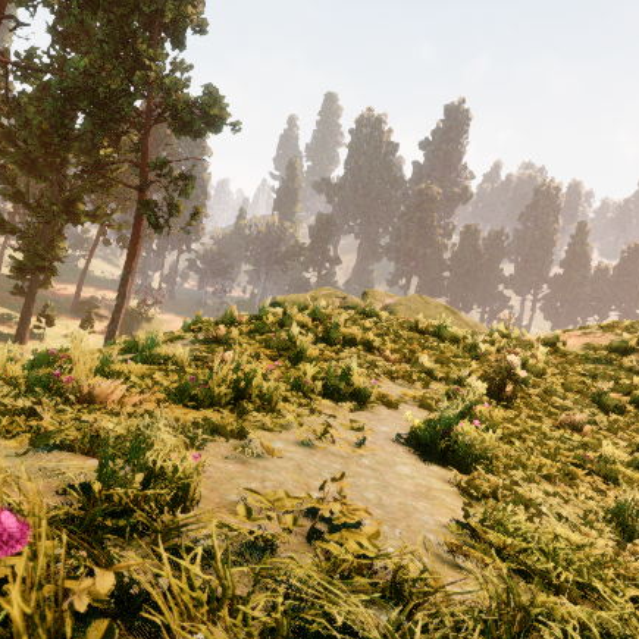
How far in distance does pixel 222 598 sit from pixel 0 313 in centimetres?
5690

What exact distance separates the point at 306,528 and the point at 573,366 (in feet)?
37.7

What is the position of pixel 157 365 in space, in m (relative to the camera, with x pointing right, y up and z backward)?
(-1.97, -0.55, -5.65)

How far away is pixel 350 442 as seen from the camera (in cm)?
371

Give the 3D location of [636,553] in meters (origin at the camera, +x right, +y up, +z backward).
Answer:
(1.90, -1.40, -3.02)

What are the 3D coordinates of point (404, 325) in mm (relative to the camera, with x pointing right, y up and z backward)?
(1912, -112, -10845)

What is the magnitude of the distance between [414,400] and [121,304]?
93.0 ft

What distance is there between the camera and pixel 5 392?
8.92ft

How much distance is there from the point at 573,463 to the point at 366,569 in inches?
182

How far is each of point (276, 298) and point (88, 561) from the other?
15.7 metres

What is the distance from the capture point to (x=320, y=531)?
1837mm

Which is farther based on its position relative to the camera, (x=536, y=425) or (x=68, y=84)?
(x=68, y=84)

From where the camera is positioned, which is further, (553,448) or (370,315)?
(370,315)

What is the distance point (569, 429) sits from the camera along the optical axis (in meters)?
6.87

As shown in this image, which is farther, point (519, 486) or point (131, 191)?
point (131, 191)

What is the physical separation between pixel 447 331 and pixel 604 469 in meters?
5.59

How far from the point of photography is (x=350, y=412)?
4912 millimetres

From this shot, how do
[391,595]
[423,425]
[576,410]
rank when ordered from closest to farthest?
[391,595], [423,425], [576,410]

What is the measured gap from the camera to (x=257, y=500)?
200 centimetres

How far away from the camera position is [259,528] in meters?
1.68

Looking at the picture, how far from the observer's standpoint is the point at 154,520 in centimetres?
148

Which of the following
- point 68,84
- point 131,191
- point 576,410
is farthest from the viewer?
point 131,191

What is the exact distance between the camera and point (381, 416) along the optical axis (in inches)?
199
